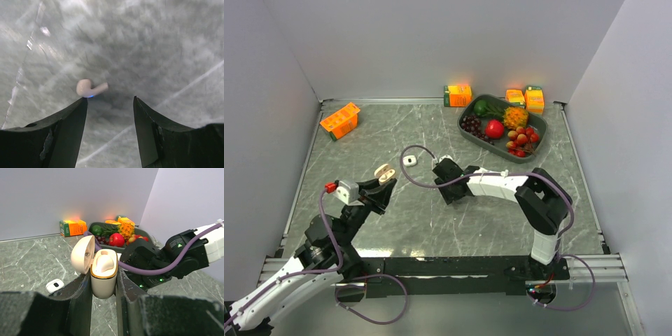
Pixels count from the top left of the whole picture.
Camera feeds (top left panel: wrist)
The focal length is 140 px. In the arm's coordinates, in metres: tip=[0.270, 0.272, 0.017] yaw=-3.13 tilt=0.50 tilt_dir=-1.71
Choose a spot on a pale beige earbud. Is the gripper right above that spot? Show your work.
Pale beige earbud: pixel (89, 88)
Going straight down, the gripper lands at: (109, 97)
Offset right in the image ≈ -0.021 m
Offset up in the image ≈ 0.014 m
Image right, in the arm's axes = (cos(yaw), sin(yaw)) = (cos(-3.13), sin(-3.13)) = (-1.000, -0.012)
Image up, in the arm's axes = (-sin(yaw), cos(yaw)) = (0.012, -1.000)
Move = offset right · image right + offset up · image up = -0.021 · (-1.000, -0.012) + 0.014 · (0.012, -1.000) = (0.021, -0.014) m
Target = tip + move = (0.270, 0.272) + (0.021, -0.014) = (0.291, 0.258) m
Length of the move = √(0.021² + (-0.014)²) = 0.025 m
Lined up (within 0.02 m)? 0.025 ≥ 0.02, so no
